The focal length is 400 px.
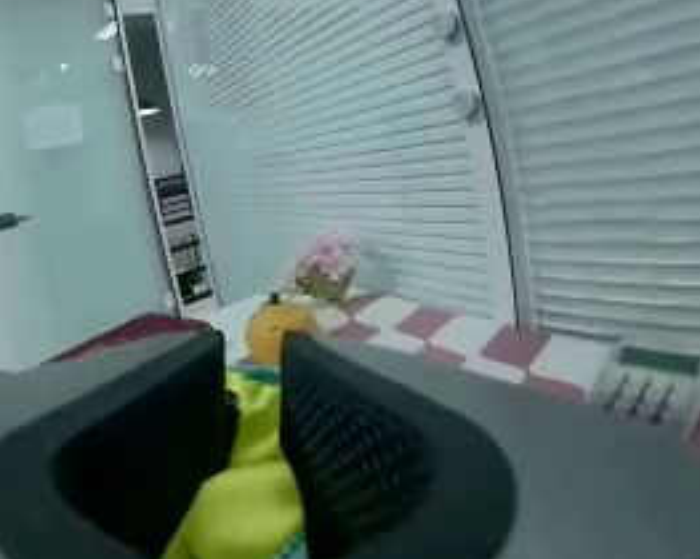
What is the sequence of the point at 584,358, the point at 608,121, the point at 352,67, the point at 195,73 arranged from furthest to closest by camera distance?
the point at 195,73, the point at 352,67, the point at 584,358, the point at 608,121

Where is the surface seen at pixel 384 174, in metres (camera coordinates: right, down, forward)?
(0.058, -0.162, 0.629)

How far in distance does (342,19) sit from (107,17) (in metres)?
1.886

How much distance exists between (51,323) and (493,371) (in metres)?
2.044

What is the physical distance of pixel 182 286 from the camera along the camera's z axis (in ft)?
7.374

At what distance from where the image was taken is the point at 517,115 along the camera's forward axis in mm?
441

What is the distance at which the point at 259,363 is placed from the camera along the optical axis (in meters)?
0.539

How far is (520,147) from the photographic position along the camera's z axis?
1.502 feet

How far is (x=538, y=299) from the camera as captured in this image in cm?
52.8

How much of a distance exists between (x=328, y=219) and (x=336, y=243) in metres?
0.154

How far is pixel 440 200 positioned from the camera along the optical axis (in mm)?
572

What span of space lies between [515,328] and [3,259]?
207.4 cm

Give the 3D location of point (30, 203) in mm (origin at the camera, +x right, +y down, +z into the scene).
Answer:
(-1517, -269, 1537)

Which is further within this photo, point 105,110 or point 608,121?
point 105,110

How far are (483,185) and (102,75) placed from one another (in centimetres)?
204.5

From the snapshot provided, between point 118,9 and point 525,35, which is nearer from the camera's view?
point 525,35

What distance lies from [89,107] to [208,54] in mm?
1207

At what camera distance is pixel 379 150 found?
0.615 metres

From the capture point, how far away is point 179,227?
2287 mm

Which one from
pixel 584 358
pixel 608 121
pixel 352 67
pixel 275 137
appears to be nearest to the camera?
pixel 608 121

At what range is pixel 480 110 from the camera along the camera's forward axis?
435 mm

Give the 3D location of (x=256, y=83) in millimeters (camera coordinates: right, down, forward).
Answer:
(-197, -425, 792)

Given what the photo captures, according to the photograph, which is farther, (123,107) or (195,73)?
(123,107)
